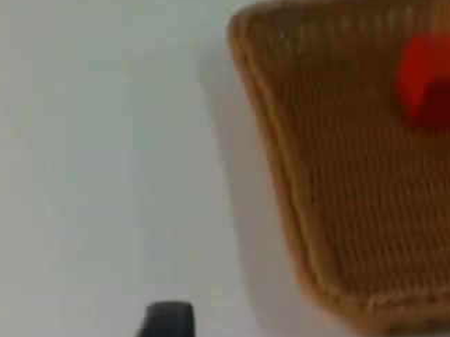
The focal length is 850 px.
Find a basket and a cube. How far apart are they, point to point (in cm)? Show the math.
Basket: pixel (419, 230), depth ≈ 55.2 cm
Cube: pixel (447, 73), depth ≈ 58.7 cm
Gap in the image plane ≈ 10.6 cm
Depth gap = 58.7 - 55.2 = 3.5 cm
Distance = √(gap in the image plane² + depth gap²) = √(10.6² + 3.5²) = 11.2 cm
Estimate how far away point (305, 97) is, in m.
0.654
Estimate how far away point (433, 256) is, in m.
0.536
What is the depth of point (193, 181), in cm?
60.3
